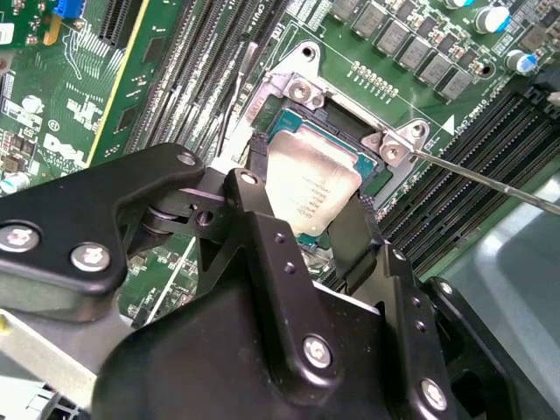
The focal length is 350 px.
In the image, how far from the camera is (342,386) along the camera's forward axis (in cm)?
6.7

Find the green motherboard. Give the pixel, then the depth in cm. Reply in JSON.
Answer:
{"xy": [157, 96], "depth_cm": 14.4}

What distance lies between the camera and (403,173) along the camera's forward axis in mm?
155

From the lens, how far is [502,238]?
0.538 ft

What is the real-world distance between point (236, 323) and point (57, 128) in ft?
0.475

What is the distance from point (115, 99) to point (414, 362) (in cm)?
11.9

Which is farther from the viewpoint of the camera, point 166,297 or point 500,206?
point 166,297

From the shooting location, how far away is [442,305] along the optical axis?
0.349 ft

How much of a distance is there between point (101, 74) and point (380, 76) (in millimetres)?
116

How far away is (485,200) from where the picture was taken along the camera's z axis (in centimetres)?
15.8

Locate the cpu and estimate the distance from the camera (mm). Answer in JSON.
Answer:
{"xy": [310, 185], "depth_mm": 154}

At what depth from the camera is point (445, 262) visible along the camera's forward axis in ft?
0.579

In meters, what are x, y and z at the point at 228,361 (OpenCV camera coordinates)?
(-0.009, 0.027, 0.060)

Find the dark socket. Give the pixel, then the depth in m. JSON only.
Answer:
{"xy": [352, 129], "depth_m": 0.147}

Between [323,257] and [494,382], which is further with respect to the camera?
[323,257]

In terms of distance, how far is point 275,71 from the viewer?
13.8 centimetres

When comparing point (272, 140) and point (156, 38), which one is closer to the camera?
point (156, 38)

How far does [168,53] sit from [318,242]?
10.9 cm

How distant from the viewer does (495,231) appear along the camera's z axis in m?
0.166

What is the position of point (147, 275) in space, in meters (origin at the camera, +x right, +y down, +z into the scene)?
(-0.076, 0.039, 0.201)
